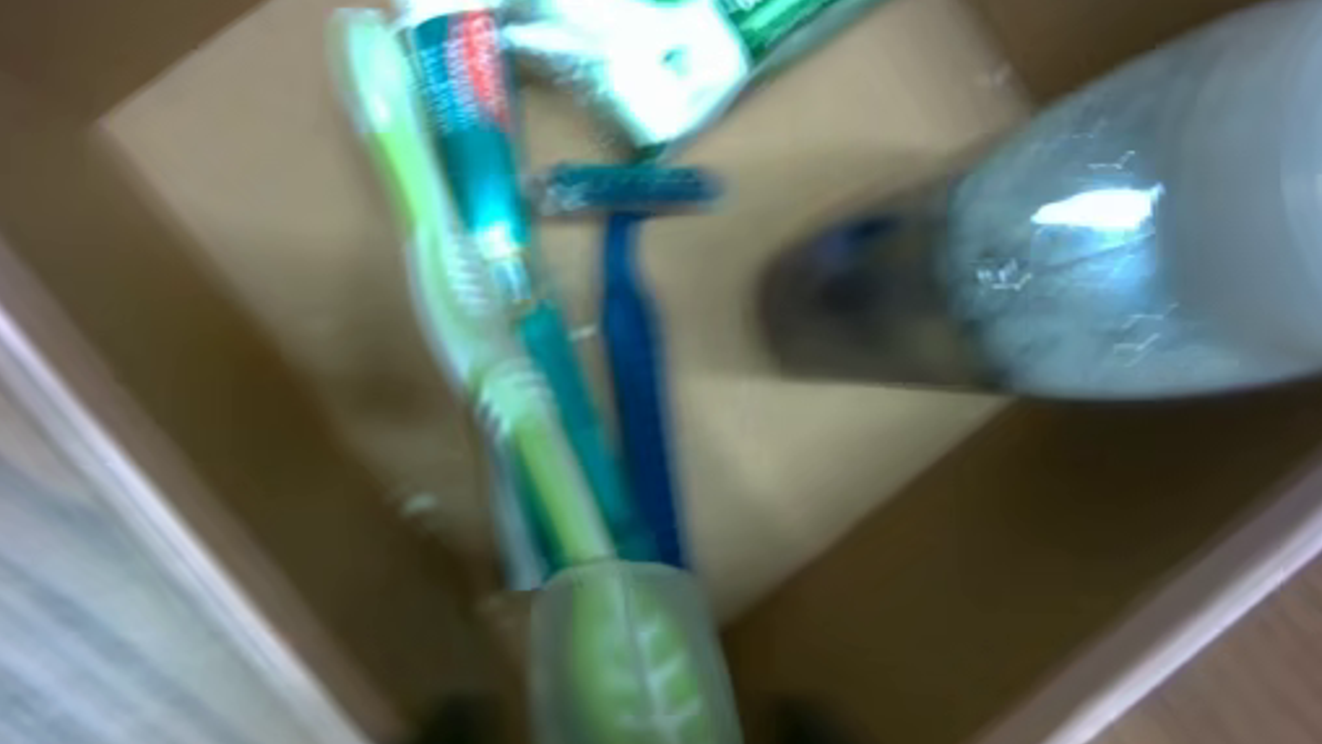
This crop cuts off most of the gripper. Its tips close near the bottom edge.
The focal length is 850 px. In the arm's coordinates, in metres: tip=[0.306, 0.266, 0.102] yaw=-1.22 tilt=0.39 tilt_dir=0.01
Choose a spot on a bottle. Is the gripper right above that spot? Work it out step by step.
Bottle: at (1182, 248)
Spot straight below the gripper: (604, 740)
Gap right in the picture ≈ 0.073 m
Gap up in the picture ≈ 0.057 m
Picture right, in the arm's axes = (cos(yaw), sin(yaw)) = (cos(-1.22), sin(-1.22)) = (0.344, -0.939)
Picture up, in the arm's axes = (-sin(yaw), cos(yaw)) = (0.939, 0.344)
Move = gap right × picture right + gap up × picture up = 0.073 × (0.344, -0.939) + 0.057 × (0.939, 0.344) = (0.079, -0.049) m
Goal = tip + move = (0.306, 0.266) + (0.079, -0.049) = (0.385, 0.217) m
Distance to move = √(0.079² + (-0.049)²) = 0.093 m
Lined up (within 0.02 m)? 0.093 ≥ 0.02, so no
